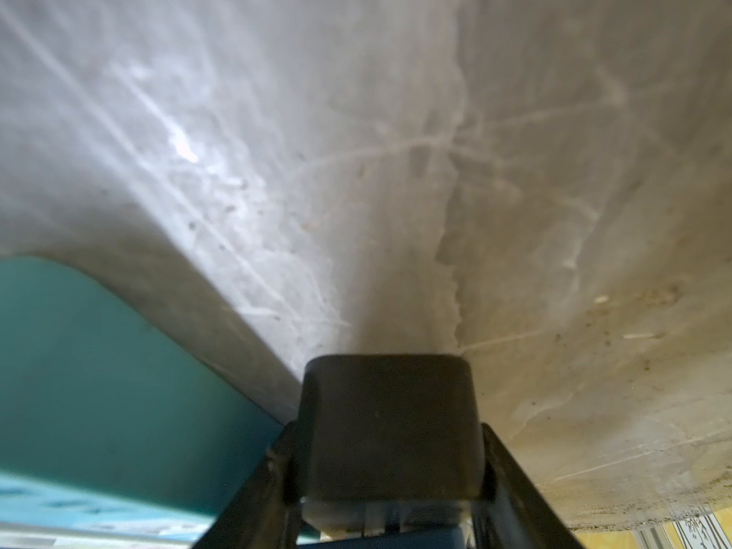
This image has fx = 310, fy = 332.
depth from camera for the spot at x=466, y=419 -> The depth is 7.2 centimetres.
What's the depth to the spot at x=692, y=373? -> It's about 8.3 centimetres away.
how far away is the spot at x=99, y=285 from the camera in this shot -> 6.0 centimetres.
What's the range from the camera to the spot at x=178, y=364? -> Approximately 7.5 centimetres.
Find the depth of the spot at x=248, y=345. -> 7.7 centimetres or so.
